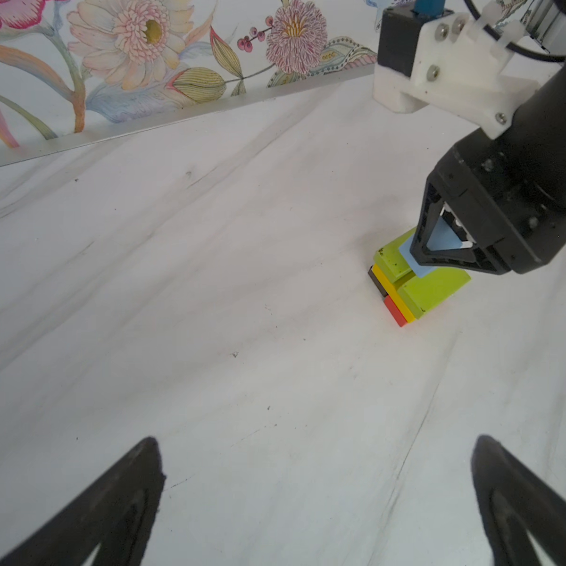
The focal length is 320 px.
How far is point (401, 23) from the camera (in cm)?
17.0
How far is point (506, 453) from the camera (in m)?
0.083
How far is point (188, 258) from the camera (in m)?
0.318
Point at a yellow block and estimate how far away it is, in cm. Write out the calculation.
Pixel: (377, 272)
Edges: (373, 265), (412, 321)
Span in pixels = √((412 − 373)² + (321 − 265)²) = 68 px
Real span ≈ 6.1 cm
Depth = focal length × real span / span in pixels = 320 × 6.1 / 68 = 28.7 cm
